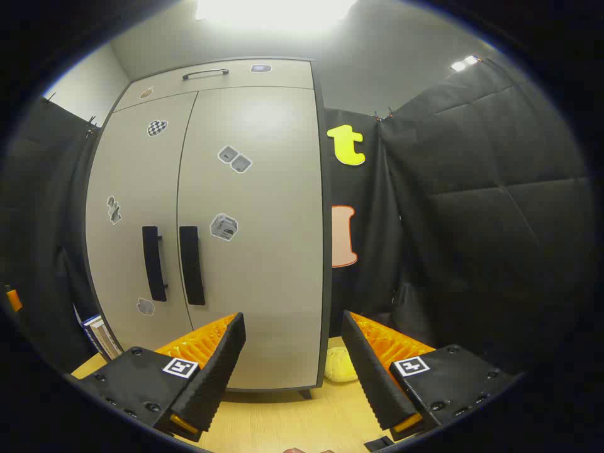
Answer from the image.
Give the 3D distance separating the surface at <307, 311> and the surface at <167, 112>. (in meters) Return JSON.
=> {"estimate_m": 0.537}
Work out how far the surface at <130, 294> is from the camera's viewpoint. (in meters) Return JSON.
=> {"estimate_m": 0.271}
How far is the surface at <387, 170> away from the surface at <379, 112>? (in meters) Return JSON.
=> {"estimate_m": 0.380}
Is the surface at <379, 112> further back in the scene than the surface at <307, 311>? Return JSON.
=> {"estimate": true}
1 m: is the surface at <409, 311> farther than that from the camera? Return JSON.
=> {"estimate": false}
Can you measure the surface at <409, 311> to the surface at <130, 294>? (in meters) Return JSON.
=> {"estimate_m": 0.891}
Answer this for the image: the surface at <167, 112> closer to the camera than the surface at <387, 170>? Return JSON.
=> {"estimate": true}
